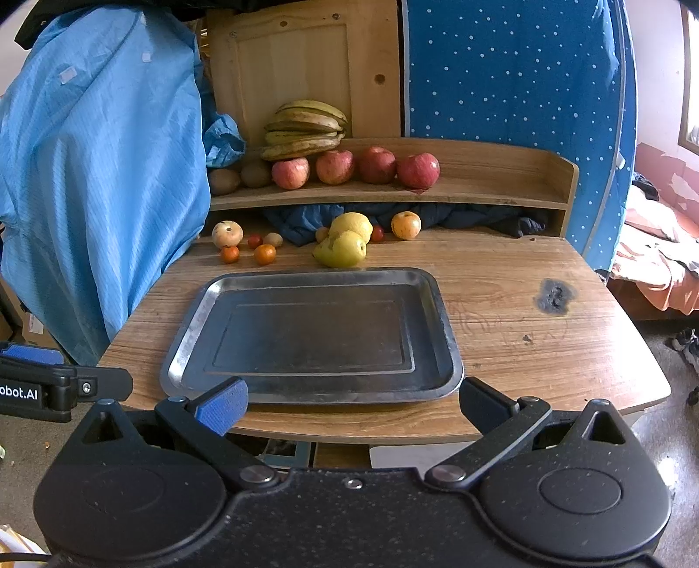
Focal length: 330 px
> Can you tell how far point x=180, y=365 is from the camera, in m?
0.315 m
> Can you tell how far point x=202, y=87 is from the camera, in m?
0.493 m
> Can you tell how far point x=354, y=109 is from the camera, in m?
0.510 m
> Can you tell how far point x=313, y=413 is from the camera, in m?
0.277 m
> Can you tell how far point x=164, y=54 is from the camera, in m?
0.361 m
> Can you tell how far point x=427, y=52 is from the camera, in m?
0.426 m
